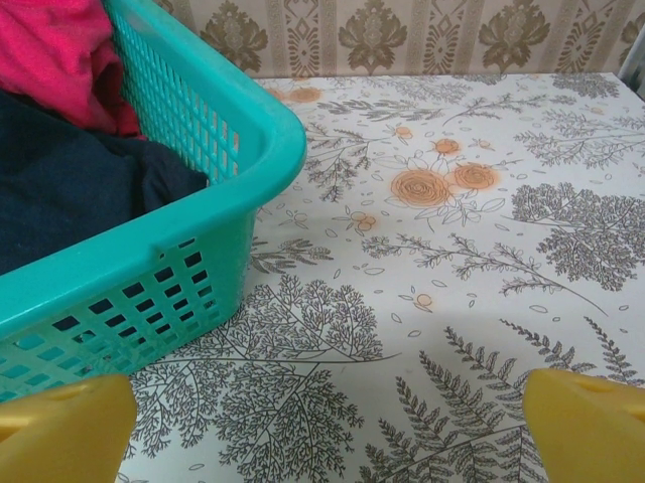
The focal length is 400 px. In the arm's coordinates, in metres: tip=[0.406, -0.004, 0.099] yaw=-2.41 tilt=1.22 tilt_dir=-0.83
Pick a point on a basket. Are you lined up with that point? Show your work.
Basket: pixel (287, 151)
Where the gripper would land if lowered vertically: (336, 481)
Gap right in the picture ~ -0.011 m
Gap up in the picture ~ 0.067 m
Picture right, in the arm's axes = (cos(yaw), sin(yaw)) = (cos(-2.41), sin(-2.41)) = (-0.744, -0.668)
Picture up, in the arm's axes = (-sin(yaw), cos(yaw)) = (0.668, -0.744)
Move = gap right * picture right + gap up * picture up = -0.011 * (-0.744, -0.668) + 0.067 * (0.668, -0.744) = (0.053, -0.043) m
Target = tip + move = (0.406, -0.004) + (0.053, -0.043) = (0.459, -0.047) m
Distance to move = sqrt(0.053**2 + (-0.043)**2) = 0.068 m
Lined up (within 0.02 m)? 0.068 >= 0.02, so no
